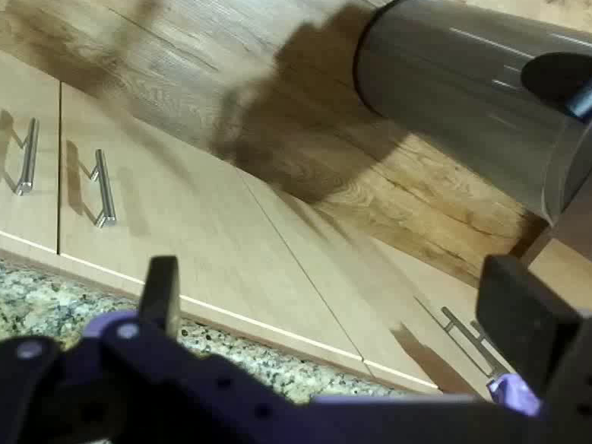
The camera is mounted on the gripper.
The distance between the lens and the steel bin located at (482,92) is 95 centimetres.
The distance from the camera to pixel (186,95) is 123 centimetres.
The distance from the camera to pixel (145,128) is 115 centimetres.
